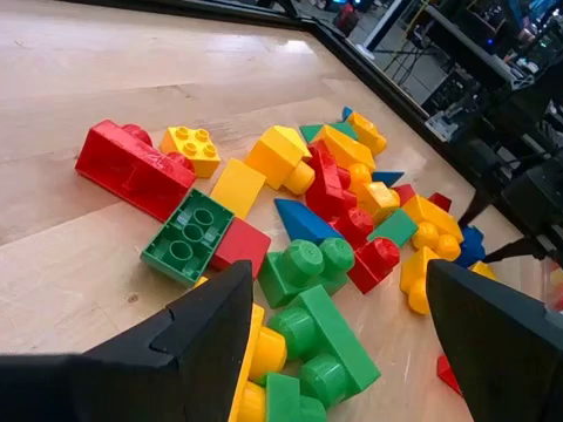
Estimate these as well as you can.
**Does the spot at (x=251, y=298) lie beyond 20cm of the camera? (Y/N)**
N

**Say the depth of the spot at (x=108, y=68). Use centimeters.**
32.0cm

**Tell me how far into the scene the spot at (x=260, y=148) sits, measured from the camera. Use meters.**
0.319m

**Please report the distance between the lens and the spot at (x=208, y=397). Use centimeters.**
7.3cm

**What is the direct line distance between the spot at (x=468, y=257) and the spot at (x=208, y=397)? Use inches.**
15.9in

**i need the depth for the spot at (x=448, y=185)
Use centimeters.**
61.0cm

